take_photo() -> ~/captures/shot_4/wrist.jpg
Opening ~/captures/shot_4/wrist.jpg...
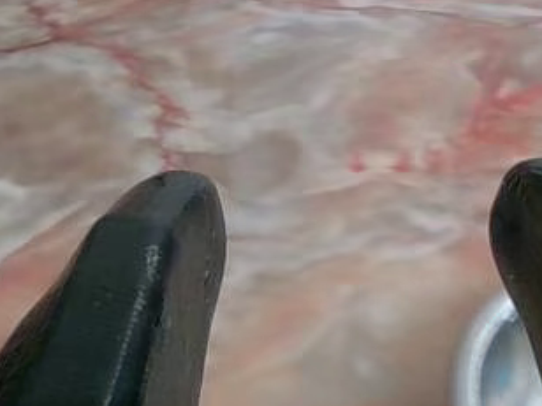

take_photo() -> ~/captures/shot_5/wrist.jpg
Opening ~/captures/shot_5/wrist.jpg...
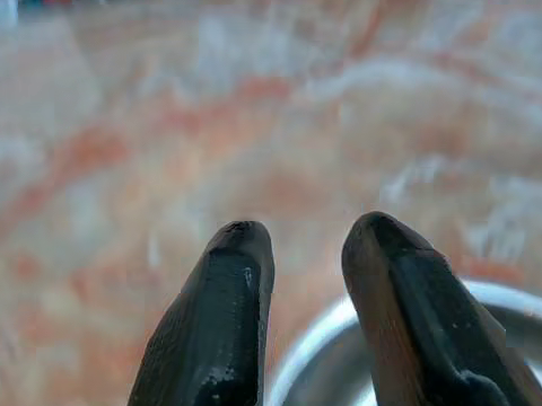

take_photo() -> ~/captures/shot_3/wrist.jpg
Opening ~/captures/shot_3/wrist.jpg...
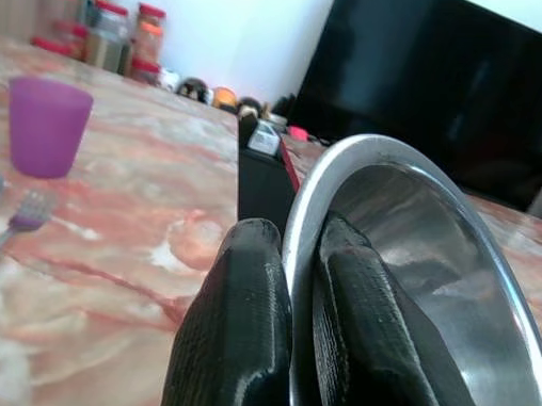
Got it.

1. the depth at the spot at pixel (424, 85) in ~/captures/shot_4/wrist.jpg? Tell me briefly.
Estimated at 45.1 cm.
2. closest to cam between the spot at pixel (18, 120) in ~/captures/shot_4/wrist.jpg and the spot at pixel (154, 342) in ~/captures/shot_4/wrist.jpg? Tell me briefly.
The closer one is the spot at pixel (154, 342) in ~/captures/shot_4/wrist.jpg.
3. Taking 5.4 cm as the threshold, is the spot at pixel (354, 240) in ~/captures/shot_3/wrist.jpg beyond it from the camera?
Yes
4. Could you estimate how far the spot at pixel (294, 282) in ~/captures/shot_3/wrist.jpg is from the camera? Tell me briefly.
The camera is 7.8 cm from the spot at pixel (294, 282) in ~/captures/shot_3/wrist.jpg.
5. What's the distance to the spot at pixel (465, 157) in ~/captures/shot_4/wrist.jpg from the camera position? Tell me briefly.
Estimated at 37.3 cm.
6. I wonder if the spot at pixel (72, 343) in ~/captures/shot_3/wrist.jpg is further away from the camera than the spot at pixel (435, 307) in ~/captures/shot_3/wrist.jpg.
Yes
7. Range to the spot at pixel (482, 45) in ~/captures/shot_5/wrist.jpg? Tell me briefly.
Looks like 42.5 cm.
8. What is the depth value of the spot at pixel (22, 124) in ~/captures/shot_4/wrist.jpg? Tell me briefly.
46.0 cm.
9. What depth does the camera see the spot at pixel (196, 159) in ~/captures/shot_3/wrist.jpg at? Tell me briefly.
That's 61.1 cm.
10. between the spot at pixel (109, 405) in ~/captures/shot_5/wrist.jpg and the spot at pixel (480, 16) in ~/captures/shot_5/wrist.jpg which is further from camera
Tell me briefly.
That would be the spot at pixel (480, 16) in ~/captures/shot_5/wrist.jpg.
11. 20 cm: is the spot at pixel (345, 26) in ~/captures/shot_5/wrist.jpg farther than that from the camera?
Yes
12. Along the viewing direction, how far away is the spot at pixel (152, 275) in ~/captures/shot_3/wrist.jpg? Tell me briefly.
I'd say 32.4 cm.
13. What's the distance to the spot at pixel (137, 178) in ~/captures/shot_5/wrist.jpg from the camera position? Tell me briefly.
Somewhere near 33.2 cm.
